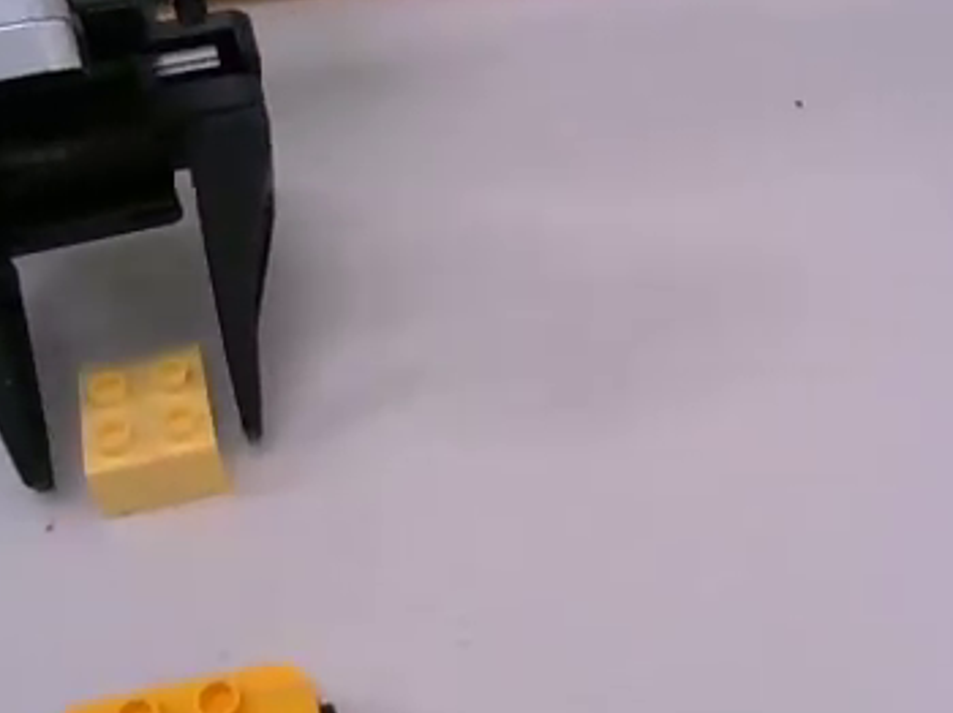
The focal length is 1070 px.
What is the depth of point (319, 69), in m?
0.41
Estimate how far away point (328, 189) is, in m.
0.36
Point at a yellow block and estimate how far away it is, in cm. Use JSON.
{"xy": [151, 455], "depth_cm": 25.9}
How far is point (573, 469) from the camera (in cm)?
27.8
